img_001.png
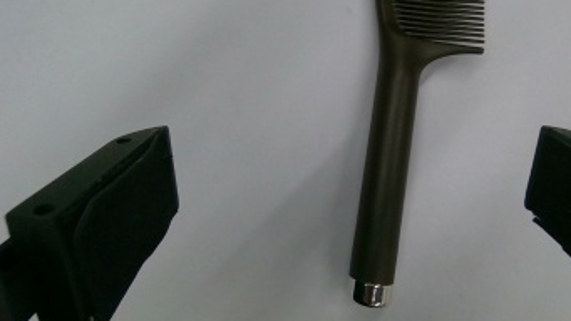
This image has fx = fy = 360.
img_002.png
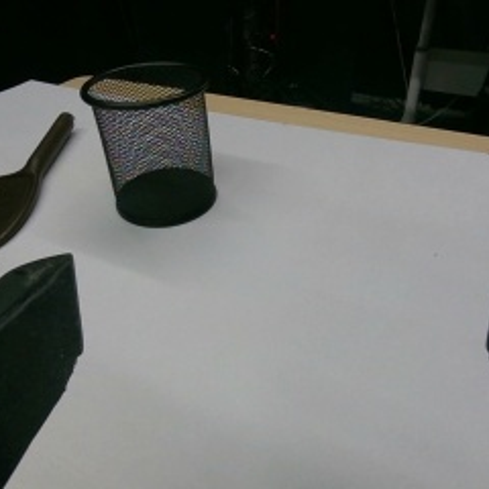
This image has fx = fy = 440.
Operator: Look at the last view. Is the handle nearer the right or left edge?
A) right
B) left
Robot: B
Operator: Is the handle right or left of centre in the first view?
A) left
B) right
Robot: B
